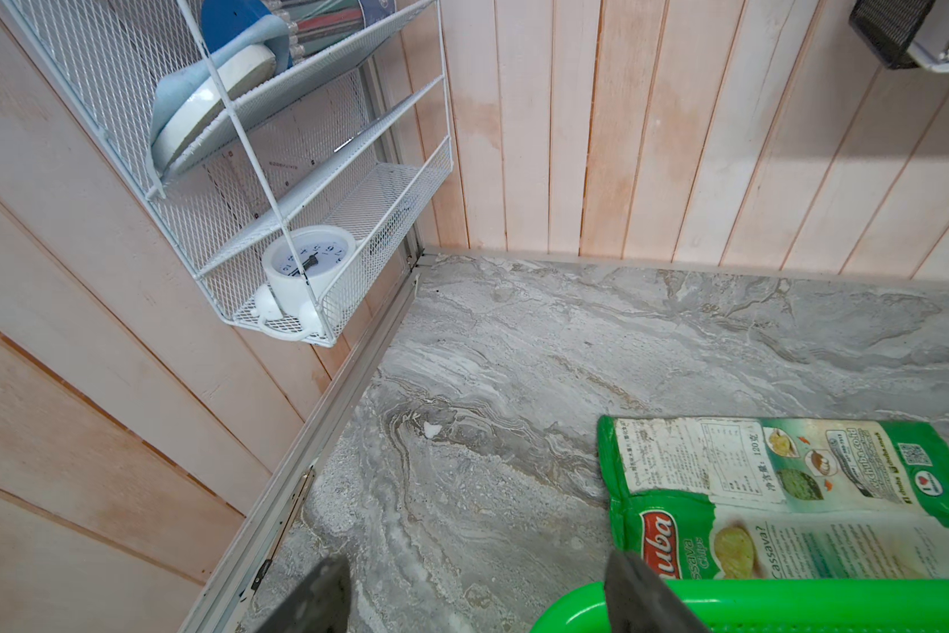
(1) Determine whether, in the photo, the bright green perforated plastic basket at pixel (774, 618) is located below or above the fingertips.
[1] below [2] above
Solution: 1
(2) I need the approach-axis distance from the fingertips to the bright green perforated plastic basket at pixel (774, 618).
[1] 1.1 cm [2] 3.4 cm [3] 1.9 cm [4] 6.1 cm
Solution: 4
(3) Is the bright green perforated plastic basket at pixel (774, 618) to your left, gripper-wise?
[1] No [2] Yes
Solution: 1
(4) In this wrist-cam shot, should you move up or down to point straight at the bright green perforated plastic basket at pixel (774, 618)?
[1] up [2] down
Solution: 2
